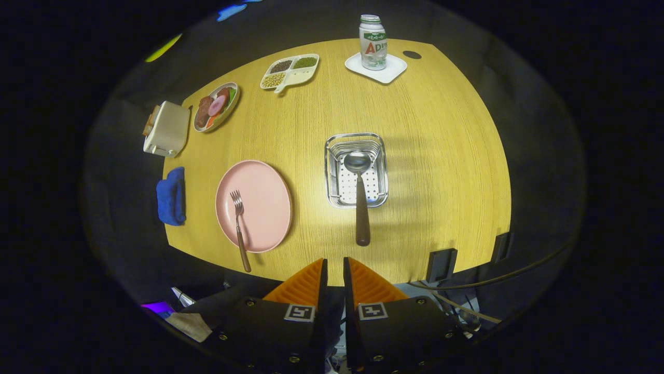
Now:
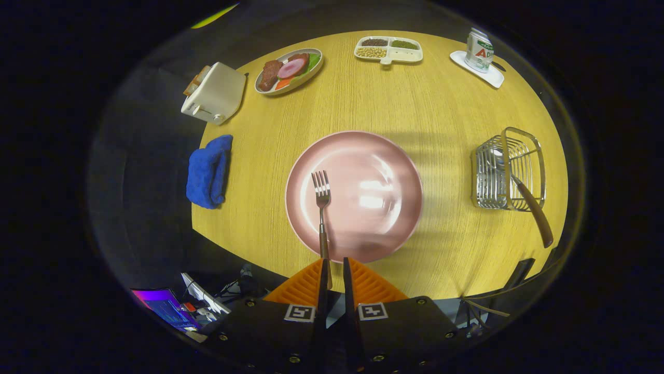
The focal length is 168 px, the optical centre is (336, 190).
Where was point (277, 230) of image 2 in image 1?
[219, 235]
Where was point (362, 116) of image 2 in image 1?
[258, 145]
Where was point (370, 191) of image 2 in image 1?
[264, 202]
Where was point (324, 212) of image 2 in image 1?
[240, 218]
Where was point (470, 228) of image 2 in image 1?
[349, 222]
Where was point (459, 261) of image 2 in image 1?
[348, 251]
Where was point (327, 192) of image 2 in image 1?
[240, 205]
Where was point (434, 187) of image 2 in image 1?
[308, 193]
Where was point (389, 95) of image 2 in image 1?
[278, 122]
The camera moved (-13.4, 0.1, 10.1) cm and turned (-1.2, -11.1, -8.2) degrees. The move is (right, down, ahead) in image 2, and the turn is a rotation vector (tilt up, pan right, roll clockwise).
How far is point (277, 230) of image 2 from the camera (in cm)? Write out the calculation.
Same point in image 1: (219, 235)
Lens distortion: too large to triangulate
Estimated depth ≈ 29.2 cm
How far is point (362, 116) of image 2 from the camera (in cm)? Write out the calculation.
Same point in image 1: (258, 145)
Lens distortion: too large to triangulate
Estimated depth ≈ 25.7 cm
